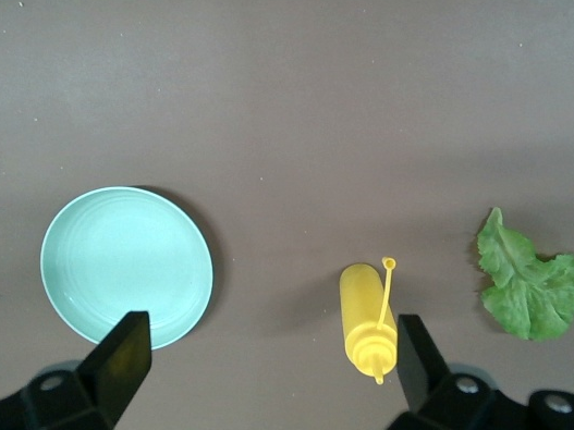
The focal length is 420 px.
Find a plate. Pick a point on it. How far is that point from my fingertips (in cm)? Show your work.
Where the fingertips would meet: at (277, 323), depth ≈ 16.4 cm
Plate: at (122, 250), depth ≈ 49.1 cm
Ahead = object depth − fingertip depth = 49.1 − 16.4 = 32.7 cm
Right of the fingertips ≈ -20.3 cm
Down from the fingertips ≈ 3.5 cm
Straight-line distance = √(ahead² + right² + down²) = √(32.7² + (-20.3)² + 3.5²) = 38.6 cm
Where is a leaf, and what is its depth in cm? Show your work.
Location: (536, 296)
Opposite edges: (480, 255), (573, 314)
Apparent size = √((573 − 480)² + (314 − 255)²) = 110 px
Physical size ≈ 13.1 cm
Depth = focal length × physical size / apparent size = 420 × 13.1 / 110 = 50.0 cm
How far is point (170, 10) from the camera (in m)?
0.452
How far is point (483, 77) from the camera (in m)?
0.452
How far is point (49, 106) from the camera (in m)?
0.474
